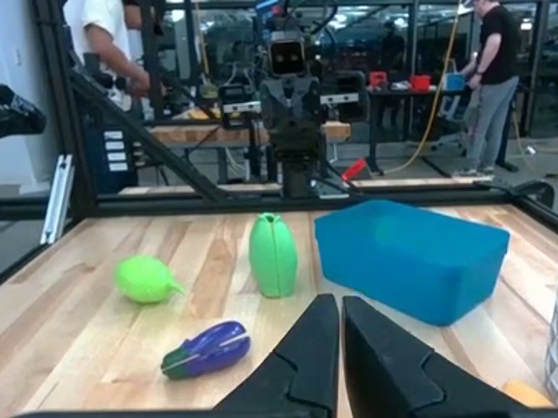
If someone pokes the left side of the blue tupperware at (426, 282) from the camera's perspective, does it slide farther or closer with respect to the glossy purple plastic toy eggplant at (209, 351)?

farther

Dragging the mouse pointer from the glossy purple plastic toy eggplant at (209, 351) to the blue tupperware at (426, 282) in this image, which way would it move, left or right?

right

